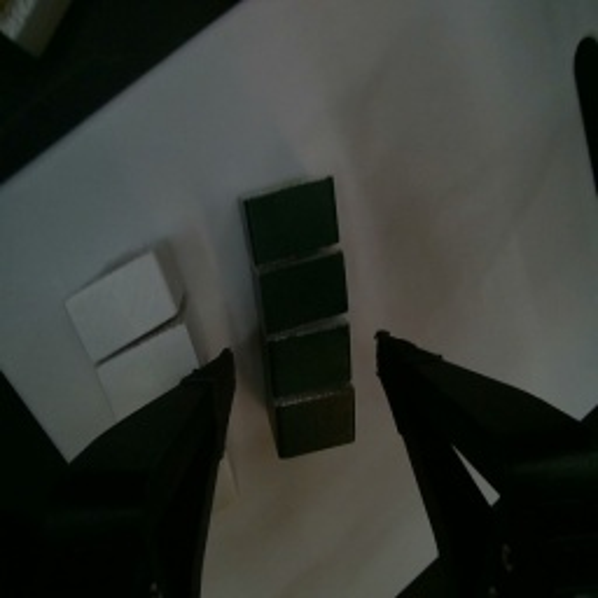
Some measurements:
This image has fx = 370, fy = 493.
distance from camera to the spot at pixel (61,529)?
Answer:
6.8 centimeters
